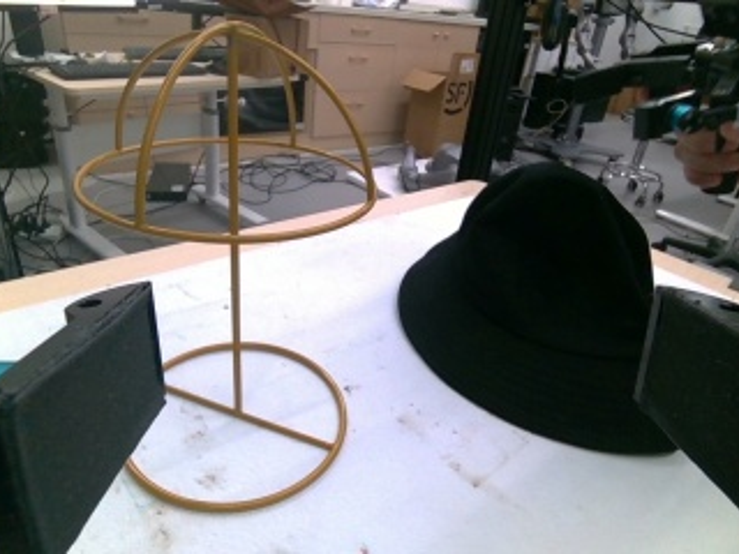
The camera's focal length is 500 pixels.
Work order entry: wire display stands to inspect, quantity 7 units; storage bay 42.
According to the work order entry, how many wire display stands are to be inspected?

The work order specifies that 7 units are to be inspected.

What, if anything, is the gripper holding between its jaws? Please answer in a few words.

Nothing; the jaws are empty.

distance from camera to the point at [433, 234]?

~68.4 centimeters

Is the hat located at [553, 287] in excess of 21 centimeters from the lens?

yes

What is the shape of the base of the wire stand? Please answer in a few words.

A circular ring with a crossbar.

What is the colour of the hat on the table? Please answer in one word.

Black

